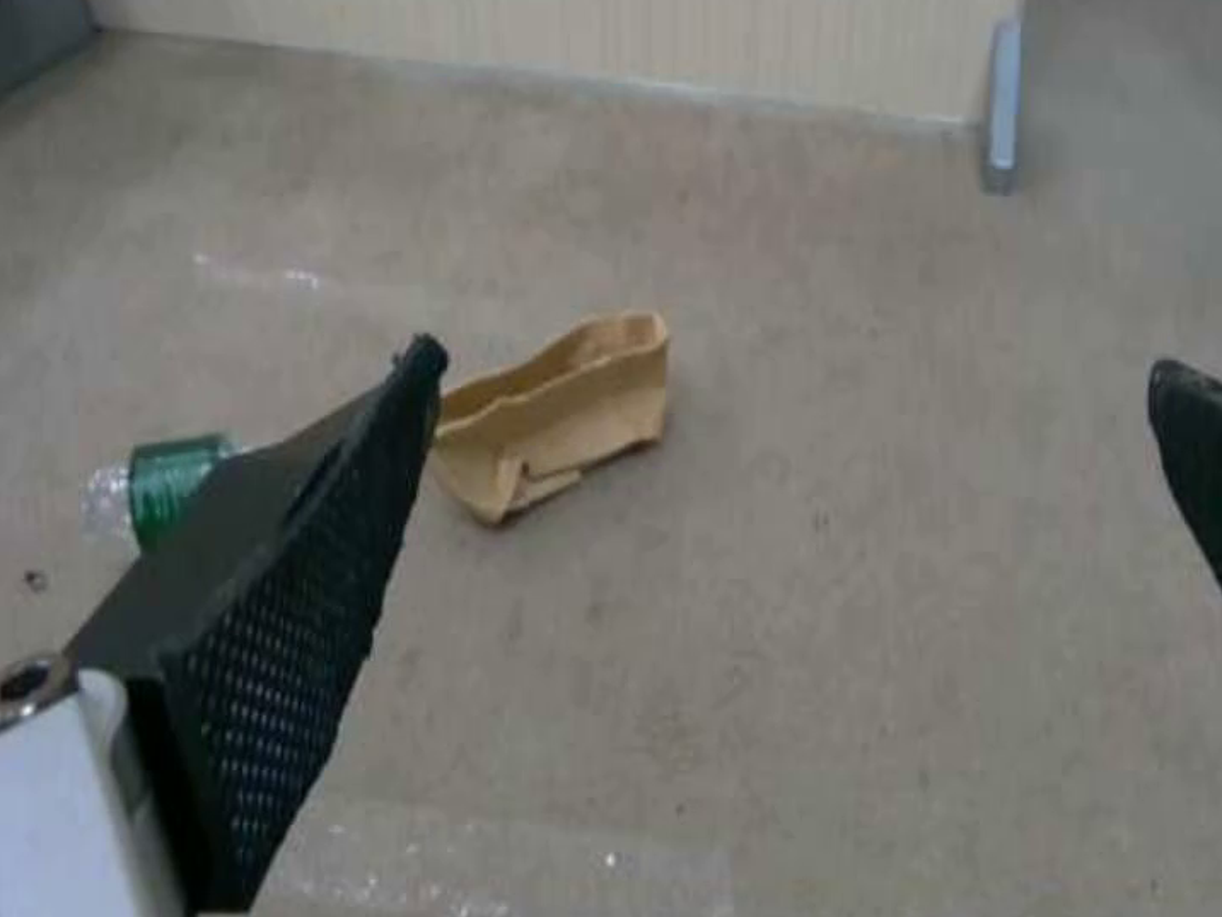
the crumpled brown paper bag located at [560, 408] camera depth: 62.0 cm
